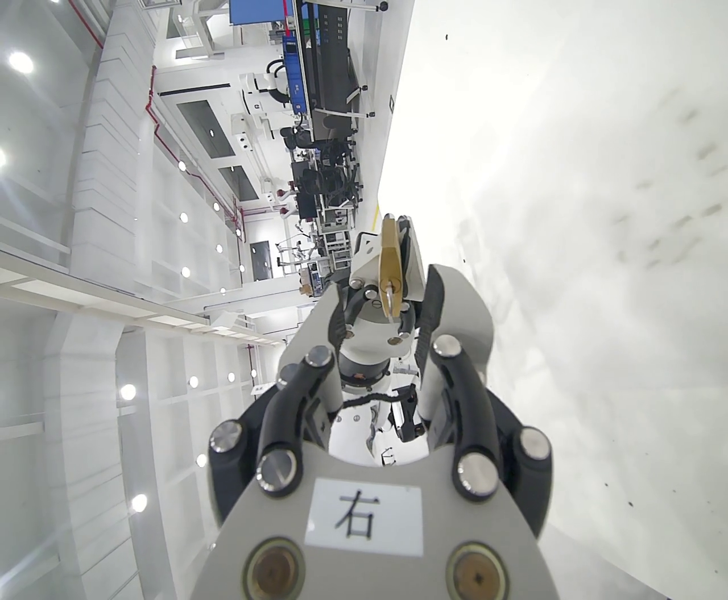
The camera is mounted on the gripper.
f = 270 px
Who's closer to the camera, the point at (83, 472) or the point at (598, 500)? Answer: The point at (598, 500)
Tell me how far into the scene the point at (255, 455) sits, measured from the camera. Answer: Approximately 7 centimetres
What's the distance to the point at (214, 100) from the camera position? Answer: Approximately 465 centimetres
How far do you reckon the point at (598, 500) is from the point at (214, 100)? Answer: Approximately 639 centimetres
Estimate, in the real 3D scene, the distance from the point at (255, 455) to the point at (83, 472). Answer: Approximately 401 centimetres
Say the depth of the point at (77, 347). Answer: Approximately 262 centimetres
